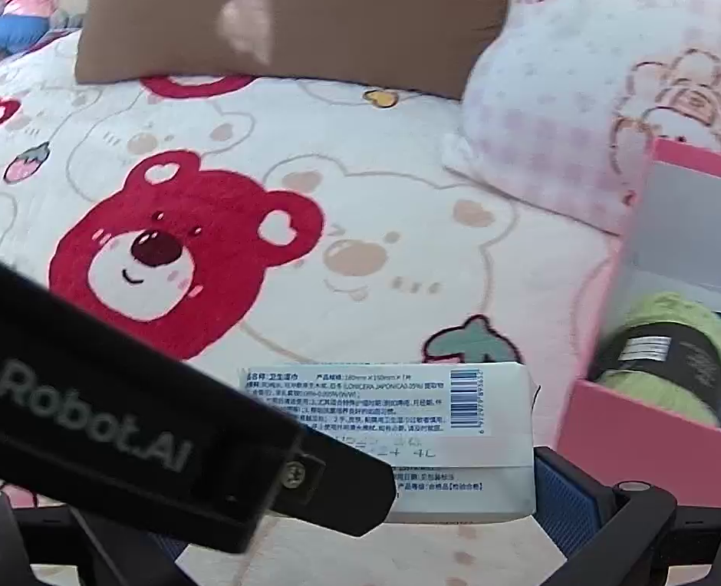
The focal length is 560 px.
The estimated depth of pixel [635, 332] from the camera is 255 millimeters.
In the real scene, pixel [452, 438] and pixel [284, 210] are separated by 361 millimeters, point to point.
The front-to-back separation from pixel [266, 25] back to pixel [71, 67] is 196 millimeters.
